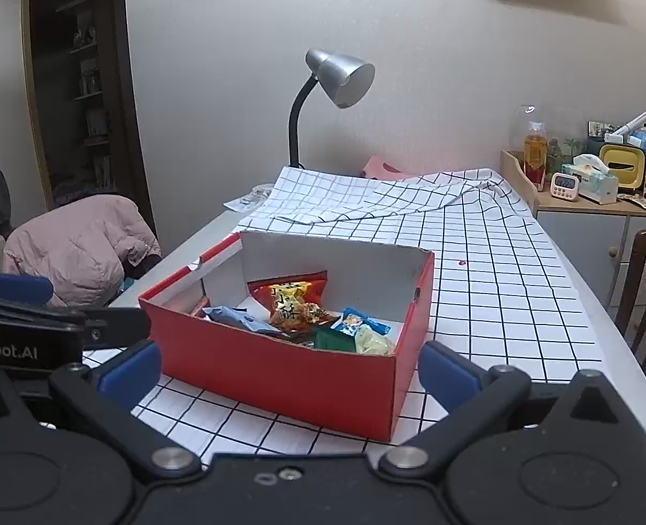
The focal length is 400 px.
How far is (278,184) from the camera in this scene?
1.08 meters

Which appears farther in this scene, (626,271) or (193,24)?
(193,24)

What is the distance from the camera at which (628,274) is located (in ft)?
2.56

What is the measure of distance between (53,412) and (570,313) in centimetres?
60.8

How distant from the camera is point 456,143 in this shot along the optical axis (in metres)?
1.16

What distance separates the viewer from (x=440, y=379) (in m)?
0.11

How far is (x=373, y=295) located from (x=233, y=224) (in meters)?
0.50

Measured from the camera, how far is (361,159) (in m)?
1.24

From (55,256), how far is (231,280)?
0.78m

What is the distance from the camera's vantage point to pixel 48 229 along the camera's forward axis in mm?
1022

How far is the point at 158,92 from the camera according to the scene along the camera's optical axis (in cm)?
124.5

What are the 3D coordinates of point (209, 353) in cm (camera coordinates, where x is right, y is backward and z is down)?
(-11.2, -37.7, 9.1)

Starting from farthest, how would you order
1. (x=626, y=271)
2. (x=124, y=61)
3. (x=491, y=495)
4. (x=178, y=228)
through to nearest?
1. (x=124, y=61)
2. (x=178, y=228)
3. (x=626, y=271)
4. (x=491, y=495)

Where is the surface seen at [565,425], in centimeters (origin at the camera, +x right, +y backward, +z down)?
(4.7, -6.2, 3.1)

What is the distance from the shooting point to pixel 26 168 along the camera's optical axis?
1.73 meters

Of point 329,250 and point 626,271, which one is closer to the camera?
point 329,250

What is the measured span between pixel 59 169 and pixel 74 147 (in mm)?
253

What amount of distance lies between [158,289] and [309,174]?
2.449 feet

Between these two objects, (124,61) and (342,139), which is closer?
(342,139)

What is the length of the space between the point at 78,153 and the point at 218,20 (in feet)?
9.06

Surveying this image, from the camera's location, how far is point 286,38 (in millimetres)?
1107

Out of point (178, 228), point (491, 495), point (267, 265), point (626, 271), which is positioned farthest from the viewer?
point (178, 228)

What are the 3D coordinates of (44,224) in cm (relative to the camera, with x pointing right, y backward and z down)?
(-87.1, -102.7, -11.5)
